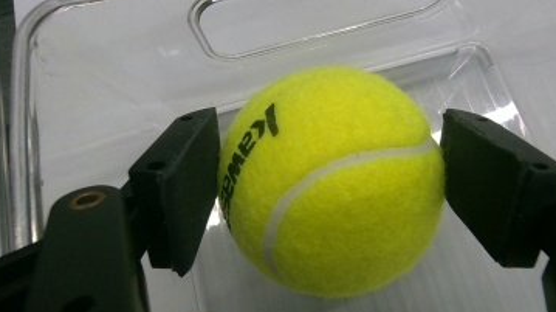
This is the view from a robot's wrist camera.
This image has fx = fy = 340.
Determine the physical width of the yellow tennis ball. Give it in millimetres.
The yellow tennis ball: about 55 millimeters.

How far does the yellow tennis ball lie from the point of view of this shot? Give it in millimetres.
It's 66 millimeters away.

